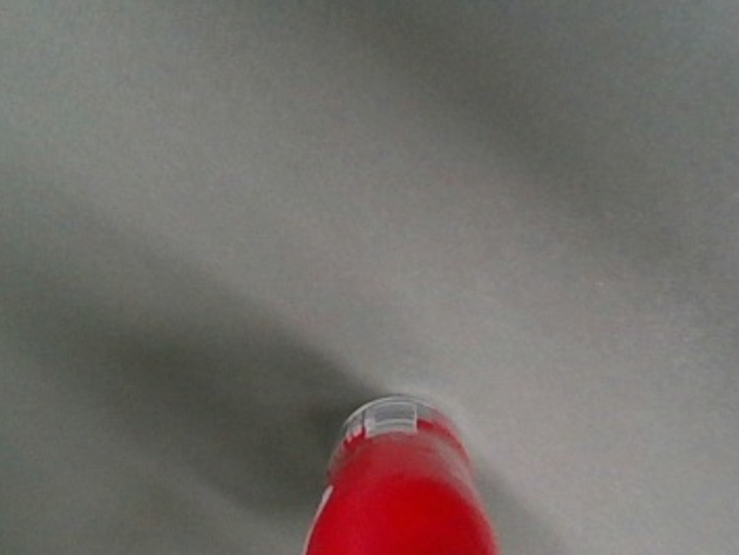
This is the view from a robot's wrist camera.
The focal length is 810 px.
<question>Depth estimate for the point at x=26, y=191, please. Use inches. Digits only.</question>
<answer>12.0</answer>
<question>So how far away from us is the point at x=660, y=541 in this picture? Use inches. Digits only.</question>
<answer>12.3</answer>
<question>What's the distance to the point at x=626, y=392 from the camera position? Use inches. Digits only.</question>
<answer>12.2</answer>
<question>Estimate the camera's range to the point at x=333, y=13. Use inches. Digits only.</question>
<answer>11.9</answer>
